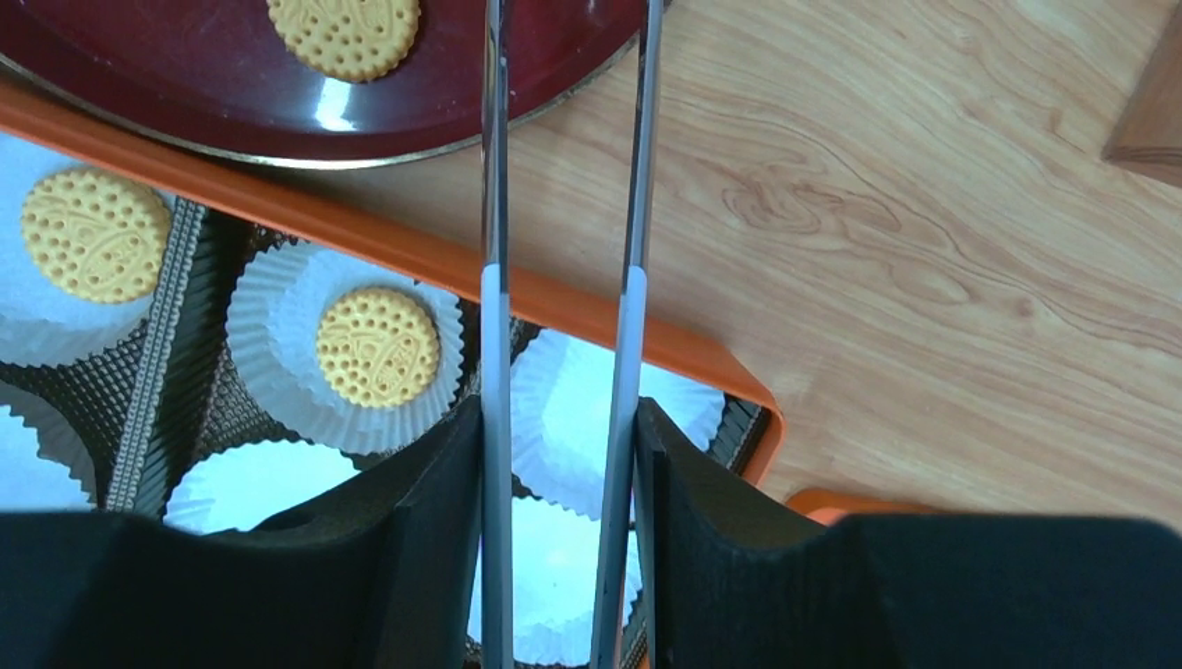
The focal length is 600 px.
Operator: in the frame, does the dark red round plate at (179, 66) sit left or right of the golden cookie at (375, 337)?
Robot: left
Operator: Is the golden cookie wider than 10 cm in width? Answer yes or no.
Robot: No.
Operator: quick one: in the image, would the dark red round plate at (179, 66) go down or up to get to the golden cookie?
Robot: down
